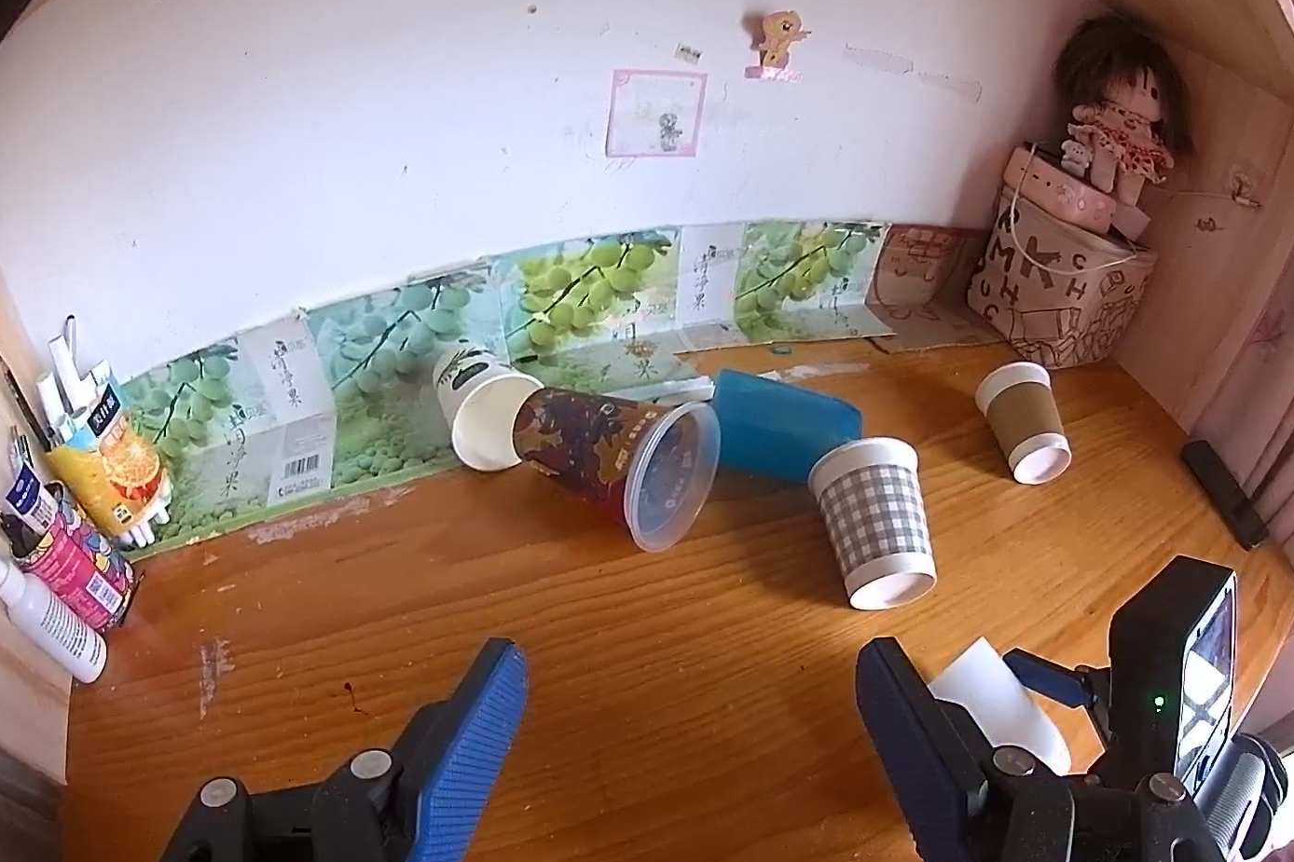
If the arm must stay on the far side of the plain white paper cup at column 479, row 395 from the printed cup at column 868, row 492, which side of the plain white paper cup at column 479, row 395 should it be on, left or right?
left
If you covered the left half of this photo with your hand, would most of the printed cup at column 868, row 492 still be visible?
yes
